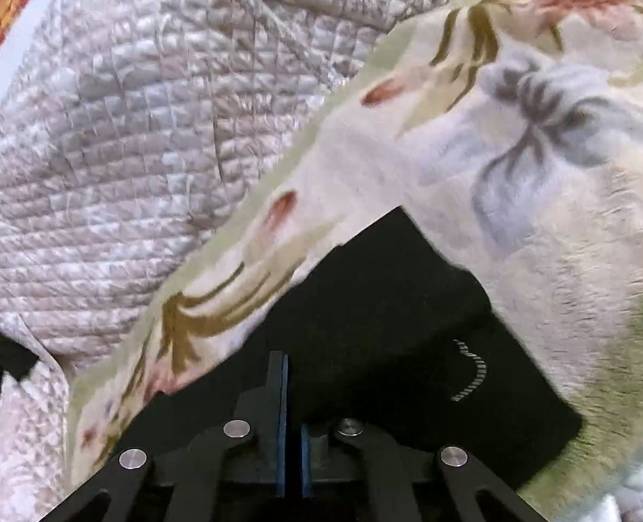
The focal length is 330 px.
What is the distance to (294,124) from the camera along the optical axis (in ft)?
1.349

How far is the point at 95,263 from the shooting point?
1.394ft

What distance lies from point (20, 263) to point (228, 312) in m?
0.438

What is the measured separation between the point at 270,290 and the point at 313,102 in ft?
0.900

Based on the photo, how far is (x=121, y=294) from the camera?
447mm

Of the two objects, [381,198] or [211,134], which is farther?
[211,134]

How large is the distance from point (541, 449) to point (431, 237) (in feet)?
0.437

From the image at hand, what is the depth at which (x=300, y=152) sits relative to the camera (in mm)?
350

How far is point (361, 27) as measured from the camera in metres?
0.360

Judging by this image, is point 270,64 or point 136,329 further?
point 136,329

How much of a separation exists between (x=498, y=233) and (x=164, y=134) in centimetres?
37.5

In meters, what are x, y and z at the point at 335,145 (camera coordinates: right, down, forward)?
(0.015, -0.109, 0.302)

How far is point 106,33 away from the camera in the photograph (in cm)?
26.1

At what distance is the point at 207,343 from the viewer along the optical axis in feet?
0.966

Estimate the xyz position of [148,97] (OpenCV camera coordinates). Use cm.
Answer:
(-19.8, -19.9, 32.2)

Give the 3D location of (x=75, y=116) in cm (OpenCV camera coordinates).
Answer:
(-30.6, -19.2, 30.9)

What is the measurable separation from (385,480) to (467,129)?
0.704ft

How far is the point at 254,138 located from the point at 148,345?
0.294m

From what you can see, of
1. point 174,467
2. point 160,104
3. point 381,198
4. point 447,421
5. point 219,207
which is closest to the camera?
point 174,467

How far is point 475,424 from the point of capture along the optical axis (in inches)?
4.47

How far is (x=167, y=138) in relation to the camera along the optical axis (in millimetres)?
360

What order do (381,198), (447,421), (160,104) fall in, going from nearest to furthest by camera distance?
(447,421) → (381,198) → (160,104)
